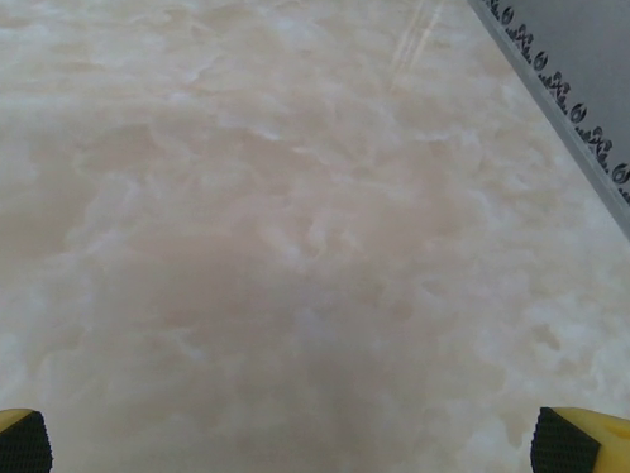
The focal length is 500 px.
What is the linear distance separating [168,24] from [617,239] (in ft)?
0.914

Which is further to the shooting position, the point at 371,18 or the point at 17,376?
the point at 371,18

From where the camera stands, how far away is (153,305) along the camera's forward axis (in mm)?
194

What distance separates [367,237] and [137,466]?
5.35 inches

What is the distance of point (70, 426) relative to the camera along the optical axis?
0.164m

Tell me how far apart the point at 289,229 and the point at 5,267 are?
4.64 inches

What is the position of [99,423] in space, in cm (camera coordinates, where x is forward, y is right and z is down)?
(16.6, -7.5, 6.5)

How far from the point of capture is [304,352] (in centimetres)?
19.8

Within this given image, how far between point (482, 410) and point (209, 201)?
0.147m

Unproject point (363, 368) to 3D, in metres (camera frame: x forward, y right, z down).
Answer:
(0.199, 0.019, 0.053)

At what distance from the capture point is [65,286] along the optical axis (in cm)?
19.0

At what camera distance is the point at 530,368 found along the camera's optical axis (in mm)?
217

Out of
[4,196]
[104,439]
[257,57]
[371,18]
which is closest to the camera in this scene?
[104,439]

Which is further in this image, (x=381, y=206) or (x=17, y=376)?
(x=381, y=206)

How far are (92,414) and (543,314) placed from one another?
0.196m

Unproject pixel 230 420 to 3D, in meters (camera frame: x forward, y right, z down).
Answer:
(0.177, -0.031, 0.067)

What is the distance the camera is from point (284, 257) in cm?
22.0

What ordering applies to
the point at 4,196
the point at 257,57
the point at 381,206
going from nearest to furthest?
the point at 4,196 → the point at 381,206 → the point at 257,57

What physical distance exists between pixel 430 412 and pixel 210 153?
6.04 inches

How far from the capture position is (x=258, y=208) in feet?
0.758

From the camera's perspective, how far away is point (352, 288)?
21.9 cm

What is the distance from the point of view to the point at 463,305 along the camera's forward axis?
8.93 inches

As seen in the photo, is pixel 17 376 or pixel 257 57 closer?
pixel 17 376
